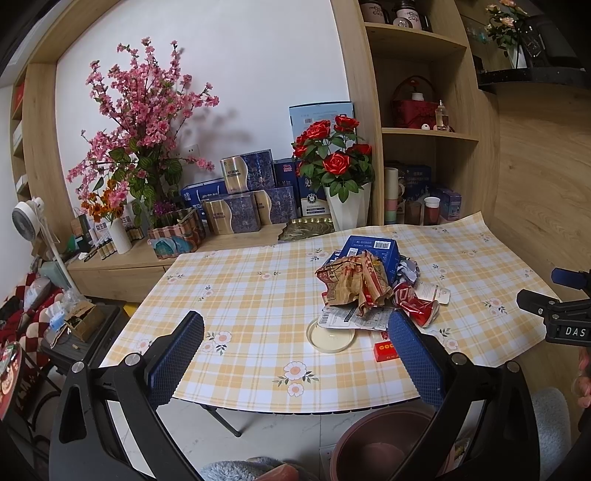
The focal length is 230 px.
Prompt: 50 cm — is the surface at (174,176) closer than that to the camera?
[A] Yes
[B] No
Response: B

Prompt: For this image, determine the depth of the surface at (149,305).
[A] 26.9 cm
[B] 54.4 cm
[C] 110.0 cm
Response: B

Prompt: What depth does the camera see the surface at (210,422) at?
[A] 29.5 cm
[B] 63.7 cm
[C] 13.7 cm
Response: B

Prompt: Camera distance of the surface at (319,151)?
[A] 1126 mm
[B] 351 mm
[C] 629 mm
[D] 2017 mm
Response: C

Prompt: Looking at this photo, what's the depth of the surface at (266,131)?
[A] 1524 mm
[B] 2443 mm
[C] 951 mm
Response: C

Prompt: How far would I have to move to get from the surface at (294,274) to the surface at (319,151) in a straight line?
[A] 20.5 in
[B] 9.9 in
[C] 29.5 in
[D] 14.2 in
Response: D

